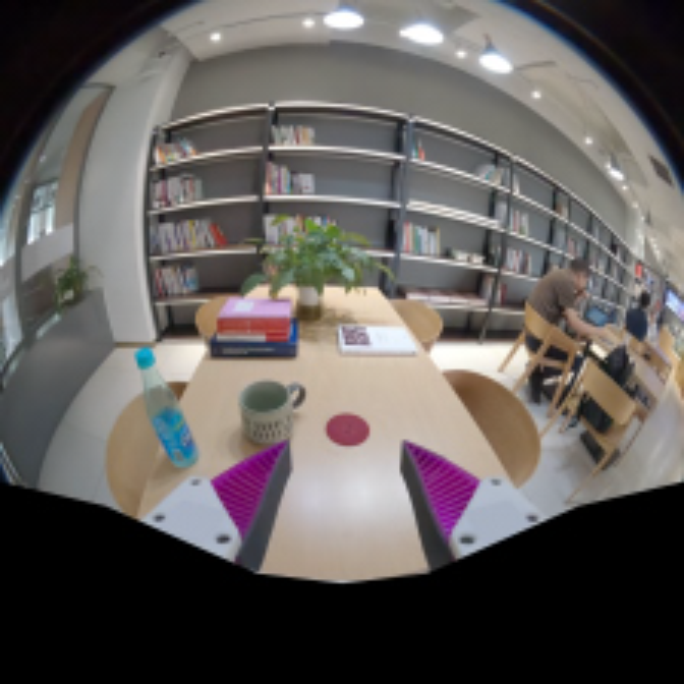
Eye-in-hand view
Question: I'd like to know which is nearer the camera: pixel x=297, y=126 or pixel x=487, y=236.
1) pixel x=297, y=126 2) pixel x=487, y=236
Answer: 1

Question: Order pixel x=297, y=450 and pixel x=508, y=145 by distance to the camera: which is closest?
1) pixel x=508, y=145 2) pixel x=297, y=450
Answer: 2

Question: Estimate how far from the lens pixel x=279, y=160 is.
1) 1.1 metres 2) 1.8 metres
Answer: 2

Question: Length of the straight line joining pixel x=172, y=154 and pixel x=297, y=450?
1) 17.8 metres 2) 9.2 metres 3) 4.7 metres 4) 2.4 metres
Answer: 4

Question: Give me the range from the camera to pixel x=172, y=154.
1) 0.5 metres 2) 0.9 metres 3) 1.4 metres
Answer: 3

